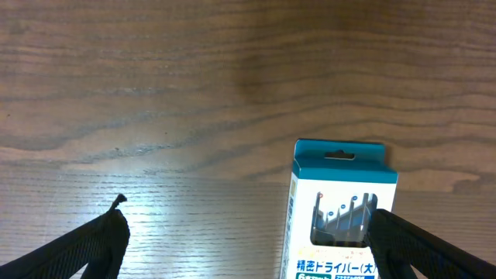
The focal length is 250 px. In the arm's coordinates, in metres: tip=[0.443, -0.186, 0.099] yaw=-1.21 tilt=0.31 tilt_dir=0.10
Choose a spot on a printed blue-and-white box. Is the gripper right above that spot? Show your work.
Printed blue-and-white box: at (343, 179)
Spot straight below the gripper: (235, 164)
Gap right in the picture ~ 0.079 m
Gap up in the picture ~ -0.007 m
Picture right, in the arm's axes = (cos(yaw), sin(yaw)) = (cos(-1.21), sin(-1.21)) = (0.353, -0.936)
Picture up, in the arm's axes = (-sin(yaw), cos(yaw)) = (0.936, 0.353)
Move = gap right * picture right + gap up * picture up = 0.079 * (0.353, -0.936) + (-0.007) * (0.936, 0.353) = (0.021, -0.076) m
Goal = tip + move = (0.443, -0.186) + (0.021, -0.076) = (0.464, -0.262) m
Distance to move = sqrt(0.021**2 + (-0.076)**2) = 0.079 m
Lined up (within 0.02 m)? 0.079 >= 0.02, so no
